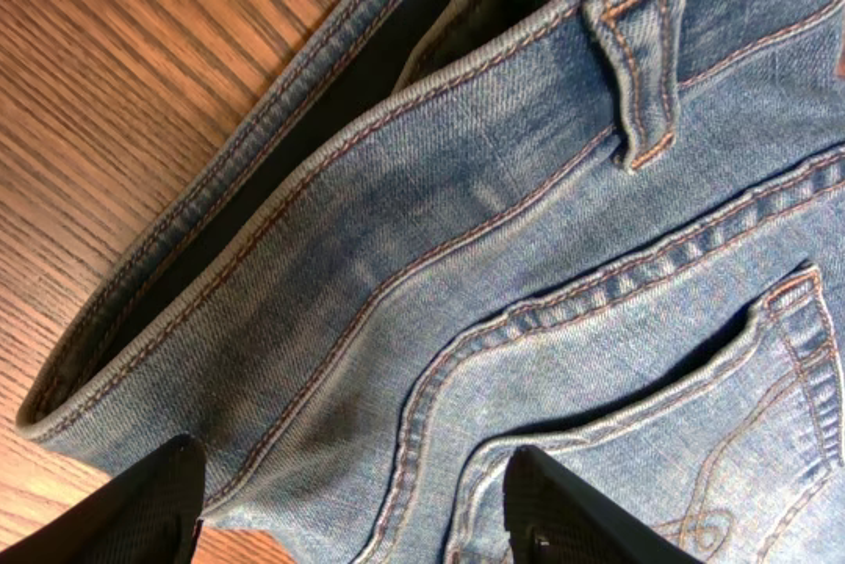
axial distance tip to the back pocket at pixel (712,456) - 1.9 inches
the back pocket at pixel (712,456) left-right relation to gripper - Right
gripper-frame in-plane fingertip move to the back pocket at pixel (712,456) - 4.5 inches to the right, then 1.9 inches down
